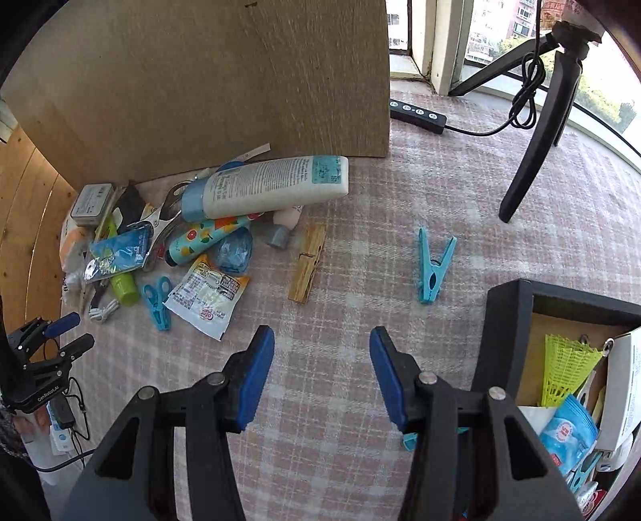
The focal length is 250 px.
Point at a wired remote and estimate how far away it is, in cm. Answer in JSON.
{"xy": [419, 112], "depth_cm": 19.3}
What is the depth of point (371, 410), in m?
0.156
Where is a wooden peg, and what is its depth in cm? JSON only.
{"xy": [309, 269], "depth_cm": 17.7}
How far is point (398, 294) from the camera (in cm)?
17.2
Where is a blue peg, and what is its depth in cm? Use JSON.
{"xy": [433, 265], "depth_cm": 16.2}
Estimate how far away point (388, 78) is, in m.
0.130
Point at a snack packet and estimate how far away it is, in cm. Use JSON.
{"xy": [208, 297], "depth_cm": 17.8}
